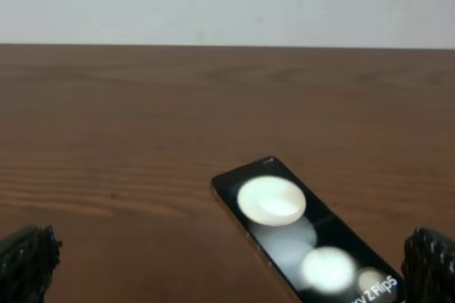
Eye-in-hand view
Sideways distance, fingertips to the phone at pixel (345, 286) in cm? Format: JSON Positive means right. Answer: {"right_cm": 7.5}
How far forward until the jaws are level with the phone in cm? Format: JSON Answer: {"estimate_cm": 11.0}
